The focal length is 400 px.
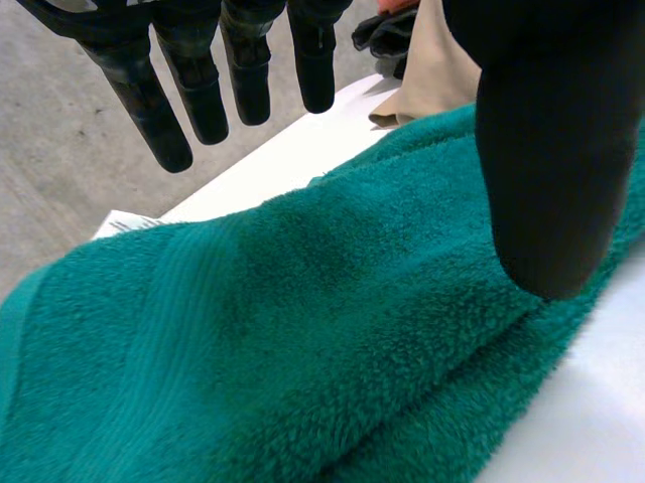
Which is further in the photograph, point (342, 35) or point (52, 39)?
point (342, 35)

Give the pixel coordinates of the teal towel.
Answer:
(301, 331)

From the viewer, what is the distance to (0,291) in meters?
0.473

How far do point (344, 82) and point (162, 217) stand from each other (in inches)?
20.76

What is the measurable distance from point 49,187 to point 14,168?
41mm

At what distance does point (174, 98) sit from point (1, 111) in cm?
22.3

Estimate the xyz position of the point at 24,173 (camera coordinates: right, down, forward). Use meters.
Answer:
(-0.372, -0.089, 0.489)

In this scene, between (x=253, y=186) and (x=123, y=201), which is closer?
(x=253, y=186)

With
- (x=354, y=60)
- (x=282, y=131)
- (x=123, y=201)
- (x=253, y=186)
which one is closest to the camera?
(x=253, y=186)

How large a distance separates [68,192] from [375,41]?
0.461 metres

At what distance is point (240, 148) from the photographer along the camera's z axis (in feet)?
2.312

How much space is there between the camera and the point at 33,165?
49.5 cm

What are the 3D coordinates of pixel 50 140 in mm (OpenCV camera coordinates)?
(-353, -136, 507)

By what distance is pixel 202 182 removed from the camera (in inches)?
25.75

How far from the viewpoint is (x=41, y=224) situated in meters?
0.501

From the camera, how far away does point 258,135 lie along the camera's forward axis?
0.732 meters

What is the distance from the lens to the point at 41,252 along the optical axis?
1.646 ft

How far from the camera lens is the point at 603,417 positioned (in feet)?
0.407
